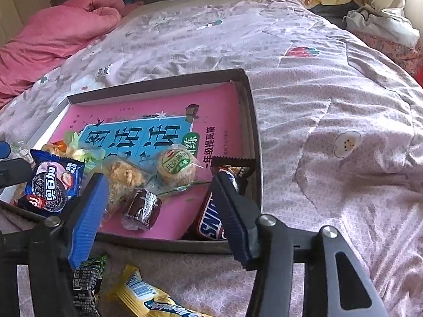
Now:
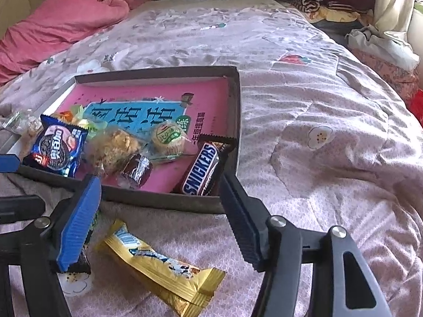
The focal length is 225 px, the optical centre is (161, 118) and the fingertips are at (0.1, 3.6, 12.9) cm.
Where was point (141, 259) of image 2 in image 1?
[159, 315]
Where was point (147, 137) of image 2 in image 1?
[152, 168]
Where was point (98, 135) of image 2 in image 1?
[96, 167]
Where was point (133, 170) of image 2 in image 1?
[139, 211]
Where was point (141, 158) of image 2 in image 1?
[146, 195]
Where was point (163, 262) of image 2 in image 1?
out of view
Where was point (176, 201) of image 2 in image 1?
[194, 246]
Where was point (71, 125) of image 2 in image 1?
[65, 158]
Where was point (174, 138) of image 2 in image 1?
[183, 167]
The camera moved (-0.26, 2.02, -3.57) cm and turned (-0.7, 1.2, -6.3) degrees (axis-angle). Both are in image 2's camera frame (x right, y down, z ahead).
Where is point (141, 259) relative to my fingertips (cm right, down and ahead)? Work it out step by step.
Same point in image 1: (159, 315)
Lens distortion: too large to triangulate
Estimated depth: about 13.7 cm
Right of the camera: about -1.4 cm
Down from the camera: about 10.0 cm
From the fingertips = (right, down, depth) - fingertips = (-1.4, 10.0, 13.7) - (0.1, 3.6, 12.9) = (-1.5, 6.4, 0.8) cm
Between the fingers? no
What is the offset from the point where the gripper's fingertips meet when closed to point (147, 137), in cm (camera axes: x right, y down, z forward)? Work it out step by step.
Same point in image 1: (152, 168)
Lens distortion: small
With the camera's turn undone = (152, 168) rotated by (0.7, -1.2, 6.3) degrees = (142, 164)
Shift in y = 164 - 137 = 27 px
Pixels from centre = 164 - 118 = 46 px
Depth = (focal length * move down - pixels from centre * move ahead) / shift = (225 * 2.02 - 46 * (-3.57)) / 27 = (454.5 - (-164.22)) / 27 = 618.72 / 27 = 22.9 cm
Right of the camera = (x - centre x) * depth / focal length = (147 - 161) * 22.9 / 225 = -1.4 cm
Down from the camera = (y - centre y) * depth / focal length = (137 - 118) * 22.9 / 225 = 1.9 cm
From the fingertips = (right, down, depth) - fingertips = (-1.4, 1.9, 22.9) - (0.1, 3.6, 12.9) = (-1.5, -1.7, 10.0) cm
Between the fingers? no
